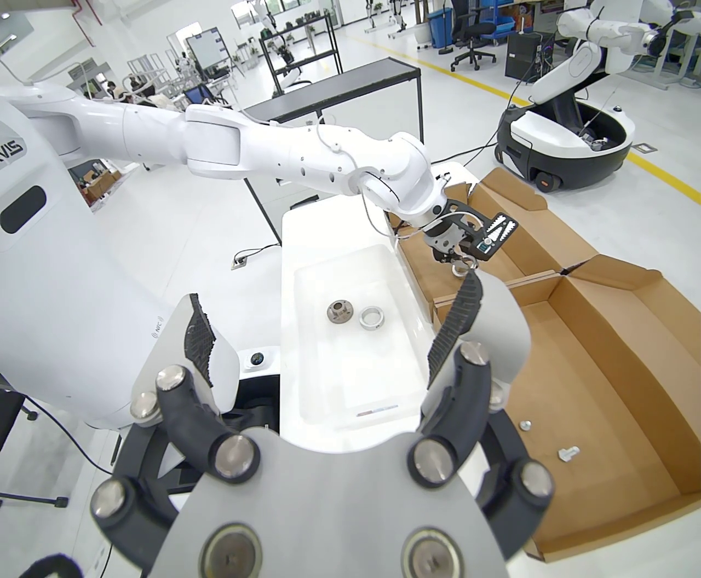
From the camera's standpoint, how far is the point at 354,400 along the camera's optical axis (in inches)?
16.99

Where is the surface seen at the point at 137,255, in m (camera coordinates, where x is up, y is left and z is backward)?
(0.211, 1.928, -2.477)

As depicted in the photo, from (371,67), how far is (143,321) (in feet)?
3.917

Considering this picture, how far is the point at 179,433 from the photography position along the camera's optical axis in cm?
6.3

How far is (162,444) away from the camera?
0.073 metres

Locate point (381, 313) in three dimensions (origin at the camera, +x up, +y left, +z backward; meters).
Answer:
(-0.070, -0.081, -0.513)

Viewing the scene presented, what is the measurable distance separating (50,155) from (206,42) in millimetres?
5358

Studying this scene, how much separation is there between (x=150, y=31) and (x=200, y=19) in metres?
0.940

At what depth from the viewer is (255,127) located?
1.222ft

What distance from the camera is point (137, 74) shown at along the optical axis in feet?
13.248

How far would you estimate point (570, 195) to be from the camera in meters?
1.546

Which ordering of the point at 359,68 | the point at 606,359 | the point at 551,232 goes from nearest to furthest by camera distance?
the point at 606,359 → the point at 551,232 → the point at 359,68

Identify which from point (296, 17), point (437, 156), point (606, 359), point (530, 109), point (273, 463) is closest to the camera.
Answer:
point (273, 463)

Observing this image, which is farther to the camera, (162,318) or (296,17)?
(296,17)

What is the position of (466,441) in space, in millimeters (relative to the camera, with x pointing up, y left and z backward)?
(-40, -31, -62)

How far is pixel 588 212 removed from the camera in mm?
1430

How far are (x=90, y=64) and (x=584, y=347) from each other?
298.25 inches

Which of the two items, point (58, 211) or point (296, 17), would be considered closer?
point (58, 211)

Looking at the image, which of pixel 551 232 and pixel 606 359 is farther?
pixel 551 232

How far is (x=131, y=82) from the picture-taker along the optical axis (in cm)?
402.8

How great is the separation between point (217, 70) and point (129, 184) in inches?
93.61

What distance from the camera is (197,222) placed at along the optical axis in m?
2.553

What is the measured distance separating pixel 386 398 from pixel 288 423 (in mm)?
167
